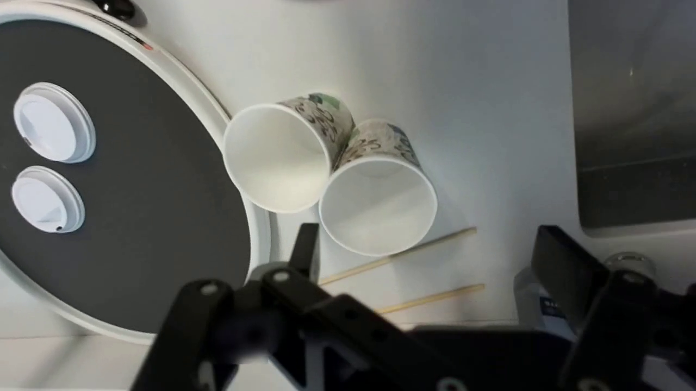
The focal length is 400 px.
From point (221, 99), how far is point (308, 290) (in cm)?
35.4

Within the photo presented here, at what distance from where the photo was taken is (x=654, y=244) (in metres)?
0.385

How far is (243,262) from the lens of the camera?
0.474 meters

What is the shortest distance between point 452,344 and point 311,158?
1.050 feet

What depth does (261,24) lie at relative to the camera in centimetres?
37.1

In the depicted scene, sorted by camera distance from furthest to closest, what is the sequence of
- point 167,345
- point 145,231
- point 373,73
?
point 145,231 > point 373,73 > point 167,345

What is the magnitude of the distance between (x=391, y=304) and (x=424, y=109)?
0.781ft

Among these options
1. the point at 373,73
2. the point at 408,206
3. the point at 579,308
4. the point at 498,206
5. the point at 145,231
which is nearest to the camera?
the point at 579,308

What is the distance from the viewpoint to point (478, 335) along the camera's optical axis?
94 mm

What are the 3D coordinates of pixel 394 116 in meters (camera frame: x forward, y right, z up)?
(0.383, 0.042, 0.078)

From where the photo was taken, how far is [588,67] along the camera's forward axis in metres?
0.487

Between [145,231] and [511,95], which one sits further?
[145,231]

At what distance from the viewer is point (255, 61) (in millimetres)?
389

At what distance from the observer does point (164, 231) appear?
19.13 inches

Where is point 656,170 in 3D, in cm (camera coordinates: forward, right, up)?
(48.5, 37.2, 3.3)

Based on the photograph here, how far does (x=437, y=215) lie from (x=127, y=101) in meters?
0.345

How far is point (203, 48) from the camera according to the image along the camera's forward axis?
1.295ft

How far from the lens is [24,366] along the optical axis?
2.050 feet

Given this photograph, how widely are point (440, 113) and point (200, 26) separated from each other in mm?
245

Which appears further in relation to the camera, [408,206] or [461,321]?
[461,321]

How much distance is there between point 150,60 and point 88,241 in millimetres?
286

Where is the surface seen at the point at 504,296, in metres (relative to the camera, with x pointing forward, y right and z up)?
(0.444, 0.171, -0.111)

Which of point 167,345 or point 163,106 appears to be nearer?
point 167,345
